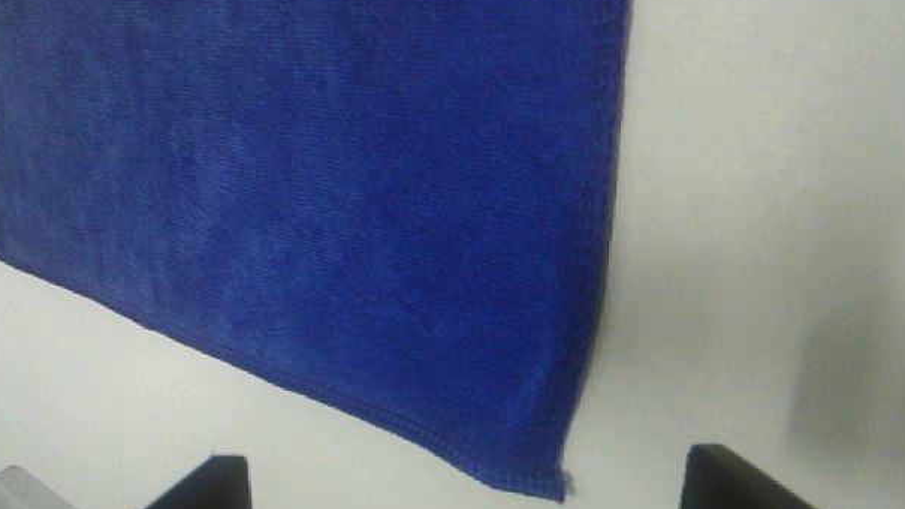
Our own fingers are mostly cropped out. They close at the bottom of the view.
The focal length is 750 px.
EE-frame vertical error the blue towel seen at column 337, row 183 ... 4.0 cm up
the blue towel lateral side vs the fingertips ... left
gripper advance to level with the blue towel ... 6.4 cm
